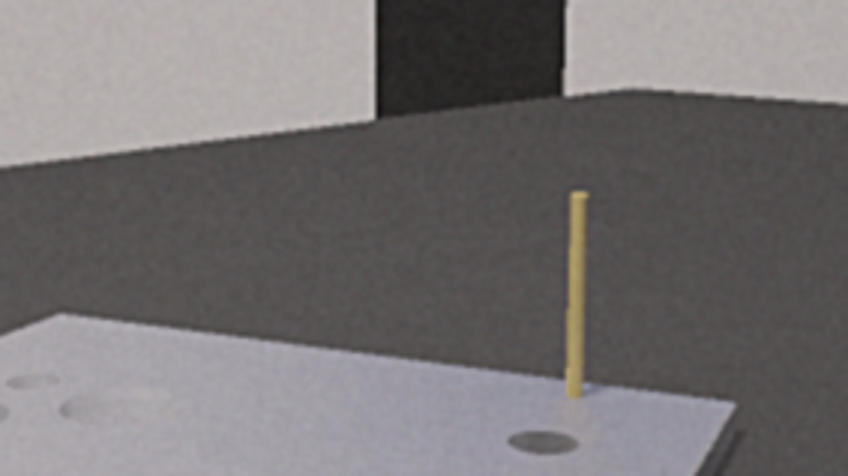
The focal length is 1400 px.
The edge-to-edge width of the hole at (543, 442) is 1.7 centimetres.
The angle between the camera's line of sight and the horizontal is 12°.
